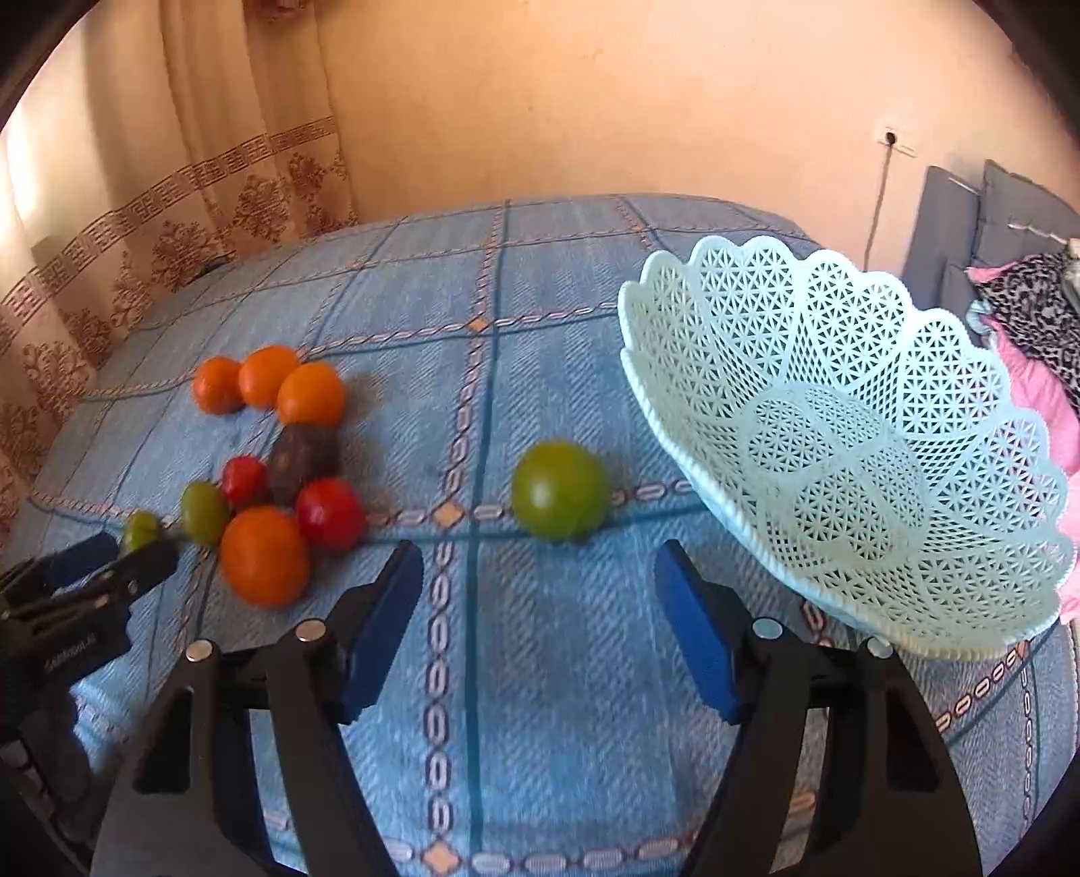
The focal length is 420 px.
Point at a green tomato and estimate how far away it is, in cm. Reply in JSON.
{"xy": [560, 494], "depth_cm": 12.9}
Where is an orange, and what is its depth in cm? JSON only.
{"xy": [260, 552], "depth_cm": 11.7}
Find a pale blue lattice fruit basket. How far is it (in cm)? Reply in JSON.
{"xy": [838, 421], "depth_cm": 15.7}
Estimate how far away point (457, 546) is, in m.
0.147
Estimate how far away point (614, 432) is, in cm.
17.4
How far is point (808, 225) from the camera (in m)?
0.870
